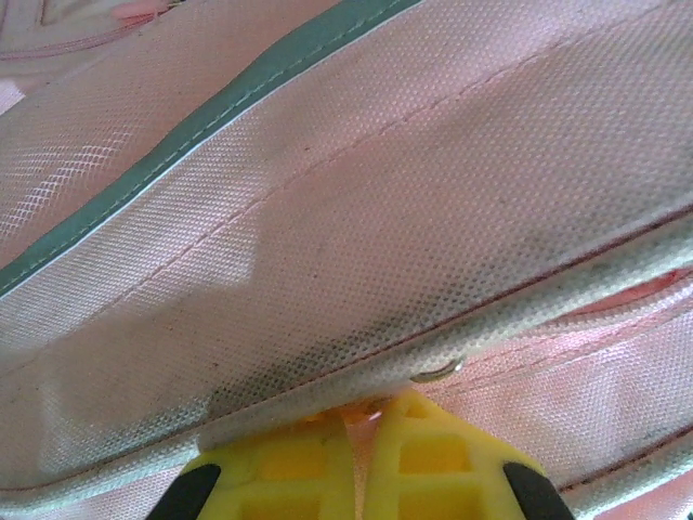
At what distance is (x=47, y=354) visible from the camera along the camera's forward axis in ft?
0.336

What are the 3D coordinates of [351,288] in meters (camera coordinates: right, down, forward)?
(0.001, 0.005, 0.076)

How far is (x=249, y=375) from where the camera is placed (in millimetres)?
79

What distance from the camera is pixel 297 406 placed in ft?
0.234

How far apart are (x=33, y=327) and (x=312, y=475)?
0.085 meters

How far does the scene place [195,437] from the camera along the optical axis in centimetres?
7.5

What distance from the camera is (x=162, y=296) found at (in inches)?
3.71

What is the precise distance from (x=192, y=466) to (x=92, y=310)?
5.6 cm

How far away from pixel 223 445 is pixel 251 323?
22 millimetres

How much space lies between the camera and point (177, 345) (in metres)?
0.087

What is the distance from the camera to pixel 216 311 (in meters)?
0.086

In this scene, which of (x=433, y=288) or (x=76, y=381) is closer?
(x=433, y=288)

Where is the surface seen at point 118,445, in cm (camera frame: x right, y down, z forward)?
(-4.4, 3.6, 8.2)

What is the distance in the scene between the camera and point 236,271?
0.087m

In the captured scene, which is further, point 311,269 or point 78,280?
point 78,280

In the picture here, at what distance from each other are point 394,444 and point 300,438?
1.6cm
